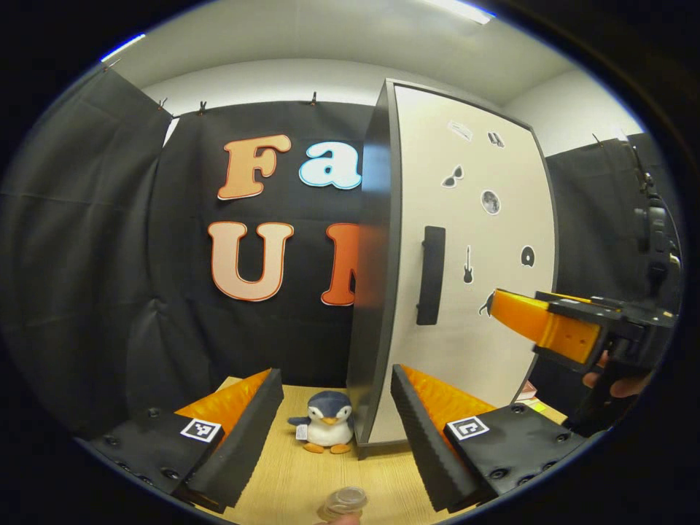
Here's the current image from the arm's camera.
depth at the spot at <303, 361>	29.9 in
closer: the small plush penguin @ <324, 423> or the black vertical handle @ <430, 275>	the black vertical handle
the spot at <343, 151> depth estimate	32.1 in
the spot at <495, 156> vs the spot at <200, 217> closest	the spot at <495, 156>
